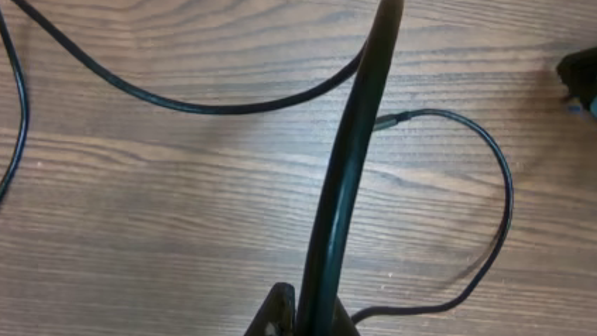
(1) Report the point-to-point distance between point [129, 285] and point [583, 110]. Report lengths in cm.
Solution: They're about 39.0 cm apart.
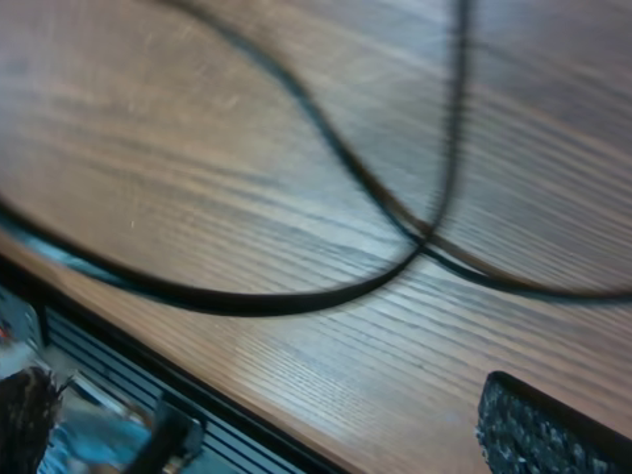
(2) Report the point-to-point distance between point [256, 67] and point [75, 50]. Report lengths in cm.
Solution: They're about 11.8 cm apart.
